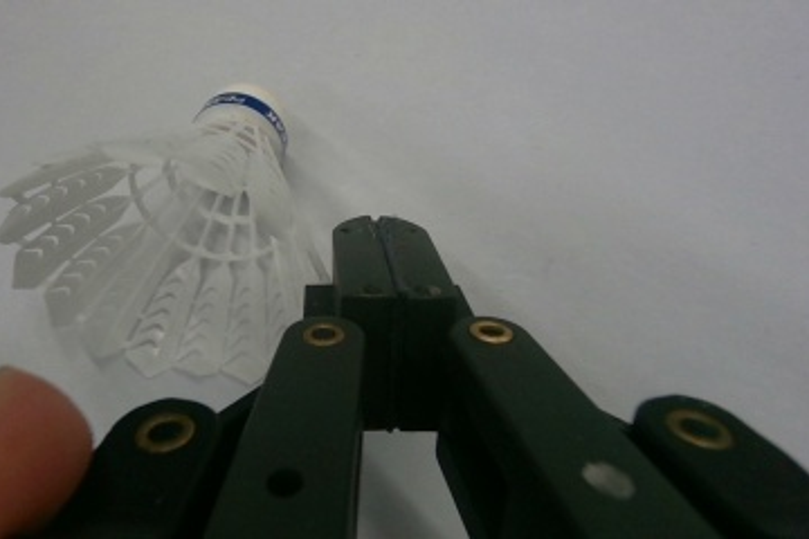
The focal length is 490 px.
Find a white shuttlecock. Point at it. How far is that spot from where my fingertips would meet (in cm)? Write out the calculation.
Where the fingertips would meet: at (379, 297), depth ≈ 11.2 cm
White shuttlecock: at (158, 230), depth ≈ 13.0 cm
Forward = object depth − fingertip depth = 13.0 − 11.2 = 1.8 cm
Right of the fingertips ≈ -5.8 cm
Down from the fingertips ≈ -1.7 cm
Total distance = √(forward² + right² + down²) = √(1.8² + (-5.8)² + (-1.7)²) = 6.3 cm
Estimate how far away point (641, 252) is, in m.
0.132
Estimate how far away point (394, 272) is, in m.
0.087
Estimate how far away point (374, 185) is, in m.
0.149
